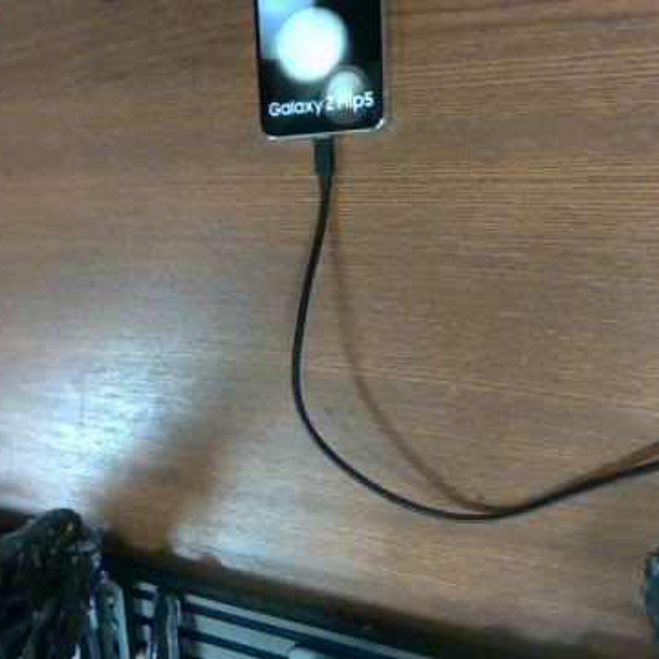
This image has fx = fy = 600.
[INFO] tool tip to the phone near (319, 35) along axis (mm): 258
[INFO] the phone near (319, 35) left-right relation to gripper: left
